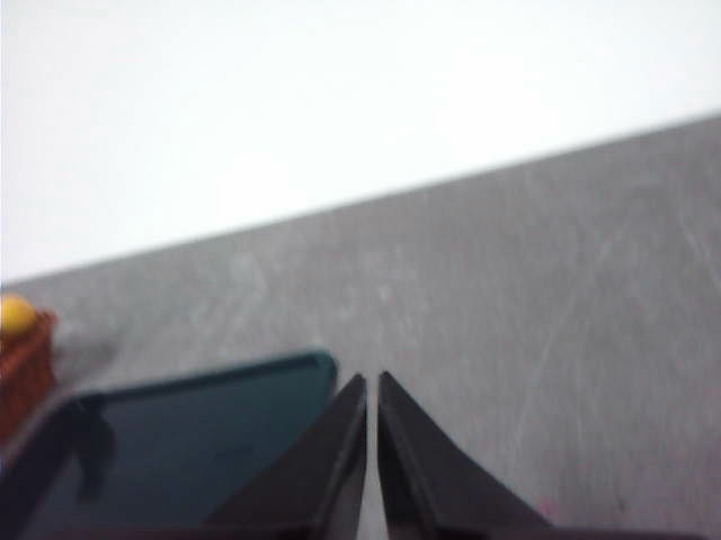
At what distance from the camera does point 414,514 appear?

It's roughly 7.7 cm from the lens.

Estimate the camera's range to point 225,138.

Estimated at 71.6 cm.

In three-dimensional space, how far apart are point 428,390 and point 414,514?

Just about 30.1 cm.

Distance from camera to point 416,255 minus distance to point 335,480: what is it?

Point 416,255 is 48.2 cm farther back.

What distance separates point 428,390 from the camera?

Looks like 37.0 cm.

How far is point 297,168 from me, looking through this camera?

Around 73.0 cm.

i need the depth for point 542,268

Roughly 47.4 cm from the viewpoint.

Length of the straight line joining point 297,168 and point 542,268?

Around 39.6 cm.

